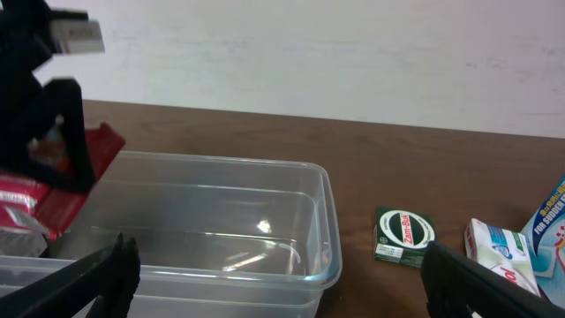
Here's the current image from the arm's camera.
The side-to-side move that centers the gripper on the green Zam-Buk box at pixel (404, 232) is 0.130 m to the right.
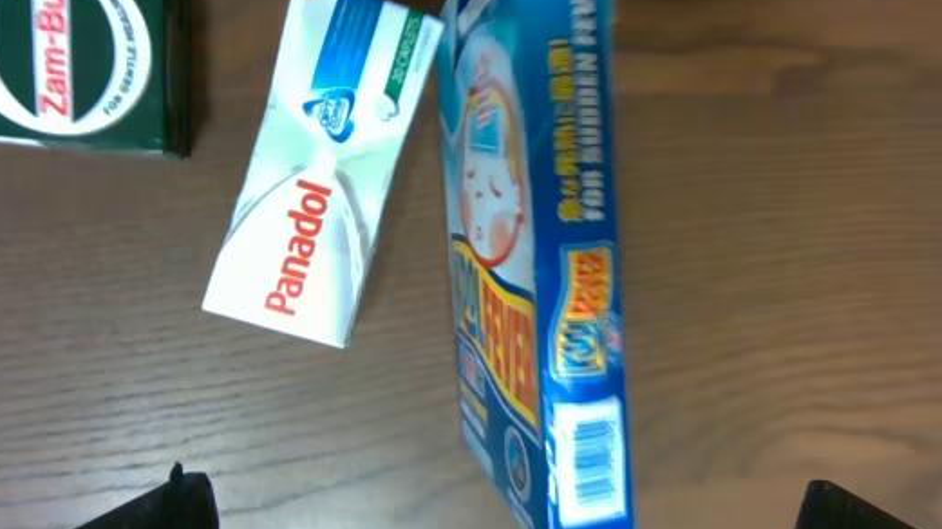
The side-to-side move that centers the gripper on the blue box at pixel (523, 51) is 0.004 m to the right.
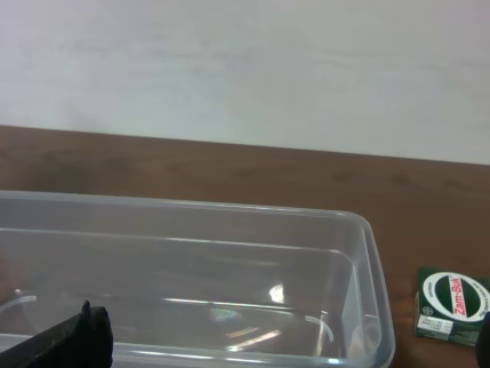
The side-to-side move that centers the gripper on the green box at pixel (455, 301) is 0.130 m to the right.
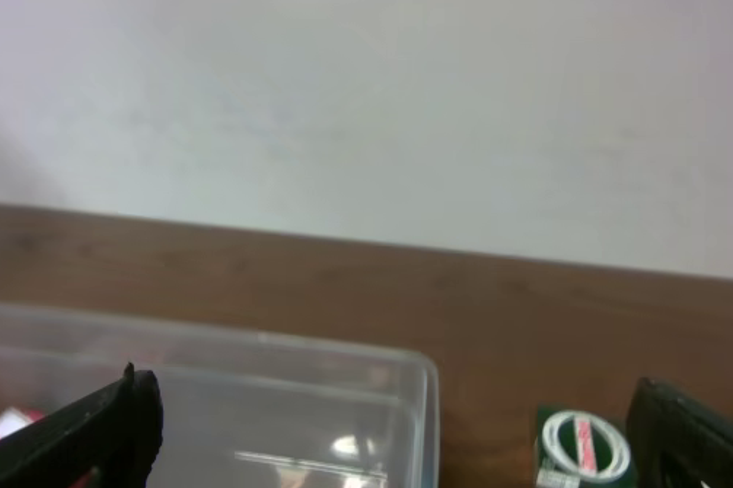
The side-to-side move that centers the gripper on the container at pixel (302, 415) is 0.062 m to the left.
